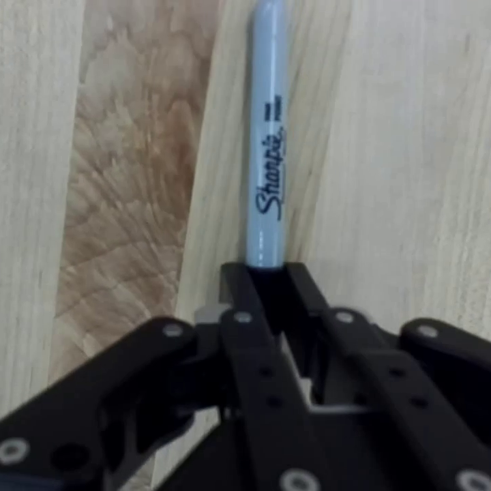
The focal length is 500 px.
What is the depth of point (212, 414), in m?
0.18
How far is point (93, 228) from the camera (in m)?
0.17
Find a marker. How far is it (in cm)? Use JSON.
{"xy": [264, 234], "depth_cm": 16.1}
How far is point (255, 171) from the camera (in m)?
0.16
